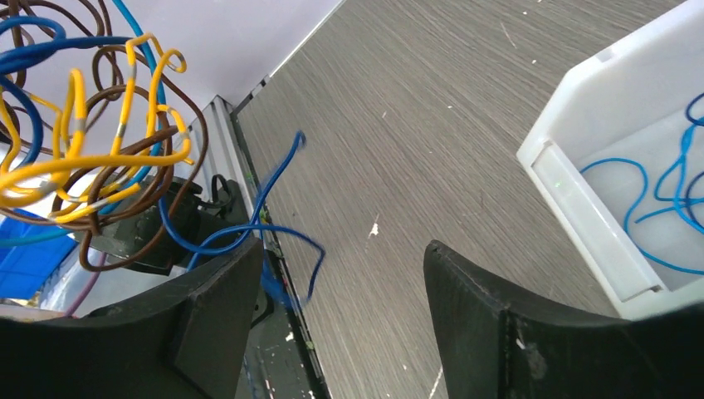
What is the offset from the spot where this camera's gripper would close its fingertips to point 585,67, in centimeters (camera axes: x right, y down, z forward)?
(12.4, -8.7, 3.1)

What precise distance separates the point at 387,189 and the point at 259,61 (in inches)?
15.46

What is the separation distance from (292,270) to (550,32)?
12.06 inches

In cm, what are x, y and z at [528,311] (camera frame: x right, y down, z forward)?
(3.7, 2.2, 7.3)

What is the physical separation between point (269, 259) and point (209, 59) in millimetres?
362

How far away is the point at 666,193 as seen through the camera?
0.203 meters

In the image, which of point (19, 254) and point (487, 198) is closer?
point (487, 198)

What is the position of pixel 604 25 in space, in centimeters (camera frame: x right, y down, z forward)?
(19.1, -13.3, 26.4)

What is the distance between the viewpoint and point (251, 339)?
35.0 cm

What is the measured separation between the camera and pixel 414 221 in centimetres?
29.6

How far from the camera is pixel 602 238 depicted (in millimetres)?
181

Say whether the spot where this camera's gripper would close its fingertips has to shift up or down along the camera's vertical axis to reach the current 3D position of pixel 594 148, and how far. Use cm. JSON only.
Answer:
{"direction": "up", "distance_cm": 5.4}

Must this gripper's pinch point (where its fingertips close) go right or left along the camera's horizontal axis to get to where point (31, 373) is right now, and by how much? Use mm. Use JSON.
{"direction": "left", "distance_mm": 38}

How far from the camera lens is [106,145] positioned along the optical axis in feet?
1.927

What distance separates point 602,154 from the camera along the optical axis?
0.230 metres

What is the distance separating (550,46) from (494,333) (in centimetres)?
28.6

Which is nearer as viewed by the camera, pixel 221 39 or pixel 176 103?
pixel 221 39

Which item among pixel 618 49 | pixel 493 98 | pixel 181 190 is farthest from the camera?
pixel 181 190

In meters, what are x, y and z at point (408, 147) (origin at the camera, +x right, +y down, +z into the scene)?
(0.056, -0.051, 0.328)

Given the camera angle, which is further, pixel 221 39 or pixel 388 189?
pixel 221 39

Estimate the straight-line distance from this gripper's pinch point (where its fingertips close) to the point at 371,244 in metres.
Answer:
0.166

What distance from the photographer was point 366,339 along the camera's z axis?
28.2 cm

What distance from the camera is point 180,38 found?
524 mm

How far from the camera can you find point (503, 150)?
0.274m

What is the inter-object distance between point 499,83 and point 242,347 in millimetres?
282

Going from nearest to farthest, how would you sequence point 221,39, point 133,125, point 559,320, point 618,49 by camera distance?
point 559,320 < point 618,49 < point 221,39 < point 133,125

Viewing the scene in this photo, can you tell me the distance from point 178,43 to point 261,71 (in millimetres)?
131
